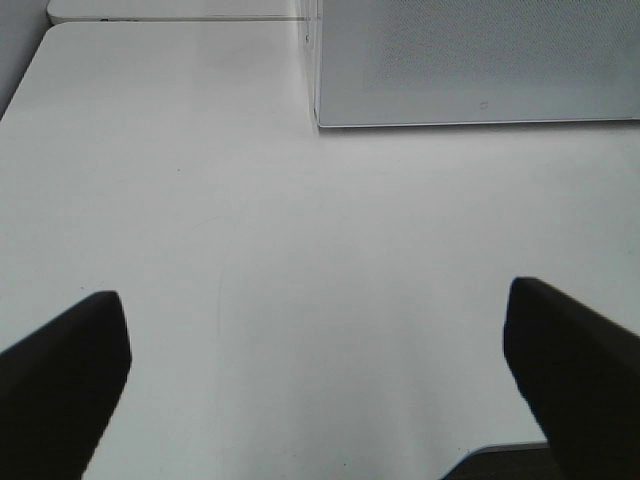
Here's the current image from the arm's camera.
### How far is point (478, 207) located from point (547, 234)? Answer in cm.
Roughly 7 centimetres in a straight line.

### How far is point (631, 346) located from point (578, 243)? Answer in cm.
Roughly 42 centimetres in a straight line.

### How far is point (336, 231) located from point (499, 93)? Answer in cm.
Roughly 23 centimetres in a straight line.

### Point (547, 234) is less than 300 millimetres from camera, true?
No

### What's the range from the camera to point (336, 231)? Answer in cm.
Its depth is about 47 centimetres.

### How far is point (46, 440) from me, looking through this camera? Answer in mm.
86 millimetres from the camera.

